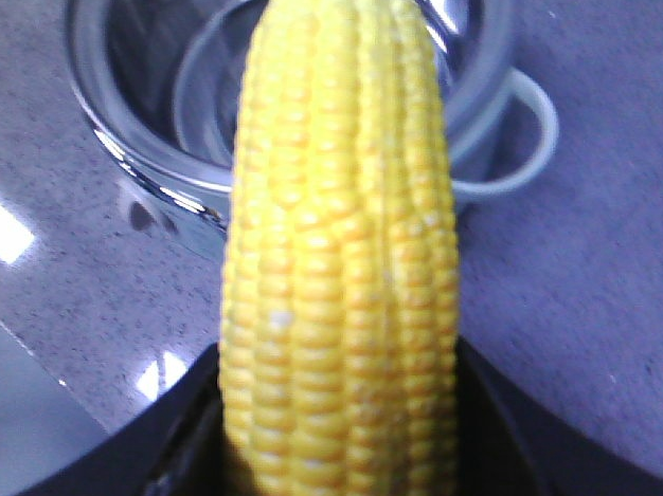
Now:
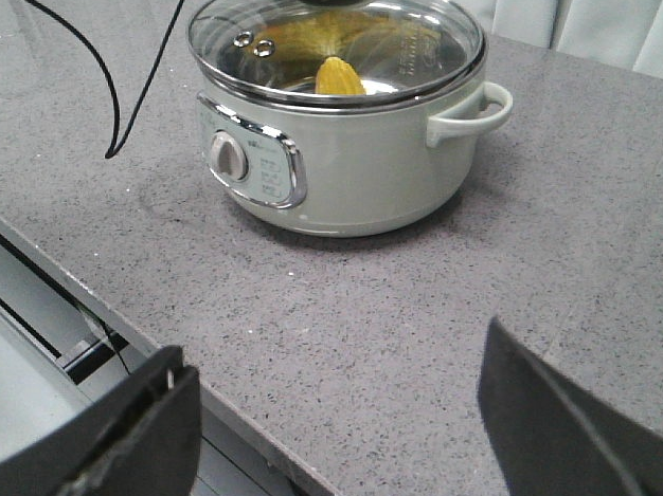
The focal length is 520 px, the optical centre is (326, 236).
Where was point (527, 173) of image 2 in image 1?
[577, 136]
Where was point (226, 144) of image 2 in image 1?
[138, 204]
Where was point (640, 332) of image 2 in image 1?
out of view
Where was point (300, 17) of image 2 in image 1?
out of view
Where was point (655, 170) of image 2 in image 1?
out of view
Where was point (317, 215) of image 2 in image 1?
hidden
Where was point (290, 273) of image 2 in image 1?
hidden
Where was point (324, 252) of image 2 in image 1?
hidden
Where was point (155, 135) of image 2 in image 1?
hidden
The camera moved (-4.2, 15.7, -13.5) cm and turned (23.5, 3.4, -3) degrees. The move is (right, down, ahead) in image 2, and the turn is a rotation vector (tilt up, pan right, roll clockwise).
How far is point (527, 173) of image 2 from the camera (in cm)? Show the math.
Same point in image 1: (577, 136)
Lens distortion: small
With the camera's turn undone = (577, 136) rotated by (-23.5, -3.4, 3) degrees = (541, 365)
Parallax in y = 365 - 173 = 192 px
Pixels from centre = 365 - 236 = 129 px
Depth = (focal length * move down - pixels from centre * move ahead) / parallax = (520 * 15.7 - 129 * (-13.5)) / 192 = (8164 - (-1741.5)) / 192 = 9905.5 / 192 = 51.6 cm
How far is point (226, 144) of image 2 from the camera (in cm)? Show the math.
Same point in image 1: (138, 204)
Lens distortion: small
With the camera's turn undone = (138, 204) rotated by (-23.5, -3.4, 3) degrees = (86, 415)
Parallax in y = 415 - 144 = 271 px
Pixels from centre = 415 - 236 = 179 px
Depth = (focal length * move down - pixels from centre * move ahead) / parallax = (520 * 15.7 - 179 * (-13.5)) / 271 = (8164 - (-2416.5)) / 271 = 10580.5 / 271 = 39.0 cm
